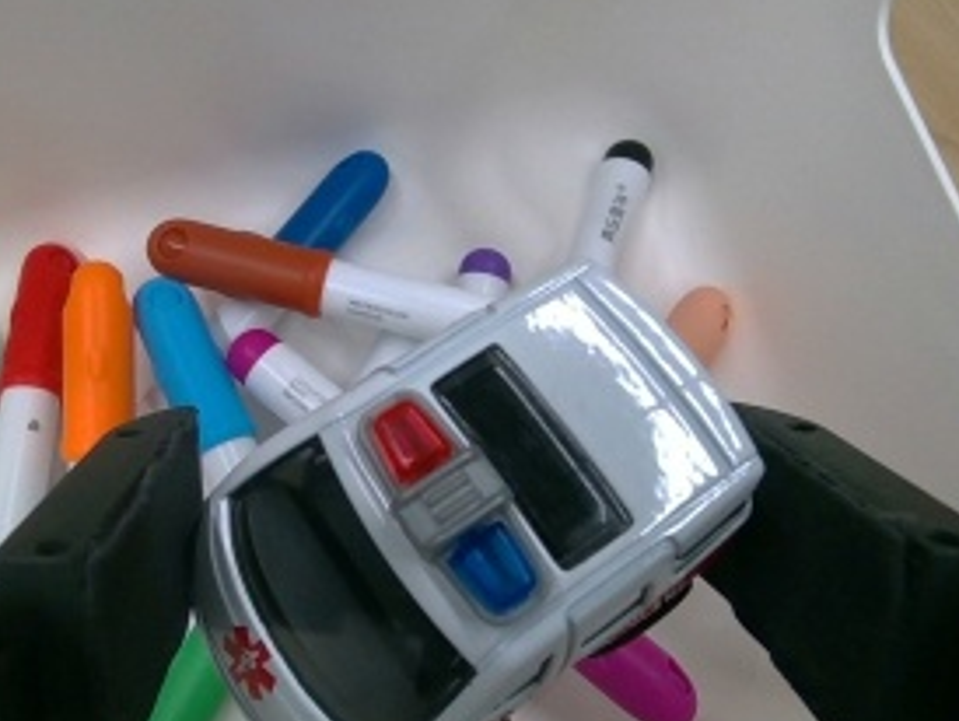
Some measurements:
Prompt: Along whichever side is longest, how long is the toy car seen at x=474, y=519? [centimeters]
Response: 6.1

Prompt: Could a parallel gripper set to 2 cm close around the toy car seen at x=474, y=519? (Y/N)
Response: N

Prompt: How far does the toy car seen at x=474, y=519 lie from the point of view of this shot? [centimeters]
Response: 7.4

